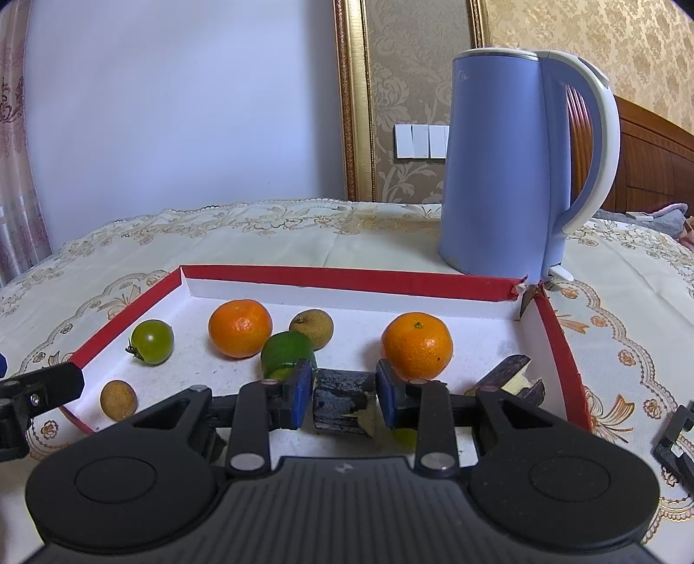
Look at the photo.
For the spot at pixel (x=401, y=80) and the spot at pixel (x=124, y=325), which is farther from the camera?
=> The spot at pixel (x=401, y=80).
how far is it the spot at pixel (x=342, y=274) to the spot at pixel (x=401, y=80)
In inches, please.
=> 27.1 in.
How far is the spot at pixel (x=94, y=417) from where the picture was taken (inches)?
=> 6.5 in.
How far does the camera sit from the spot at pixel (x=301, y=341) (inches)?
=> 7.6 in.
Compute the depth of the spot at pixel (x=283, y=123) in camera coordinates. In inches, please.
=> 32.2 in.
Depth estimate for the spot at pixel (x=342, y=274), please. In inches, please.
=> 10.3 in.
